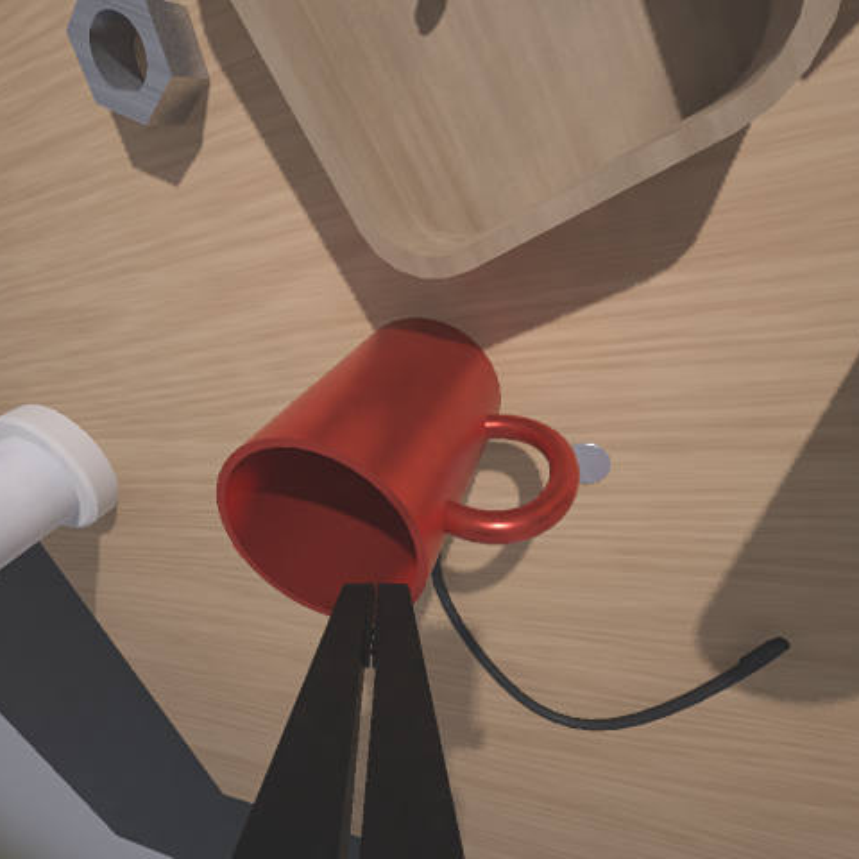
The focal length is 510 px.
The lateral move that lines the hand up with the mug is 0.2 inches to the right.
Of the nut at pixel (119, 63) and the coin, the manipulator's fingertips sit nearer to the coin.
Relative to the gripper, the surface at (804, 546) is on the right.
Measured at the fingertips, my distance to the surface at (491, 111) is 6.0 inches.
